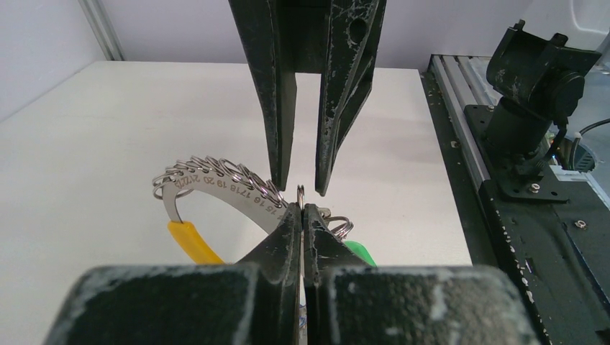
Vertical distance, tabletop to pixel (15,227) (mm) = 0
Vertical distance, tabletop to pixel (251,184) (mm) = 161
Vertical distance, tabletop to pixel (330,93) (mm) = 201
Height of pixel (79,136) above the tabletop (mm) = 0
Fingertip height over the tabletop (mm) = 155
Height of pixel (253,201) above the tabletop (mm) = 153
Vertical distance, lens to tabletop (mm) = 270
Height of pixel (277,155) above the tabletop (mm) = 172
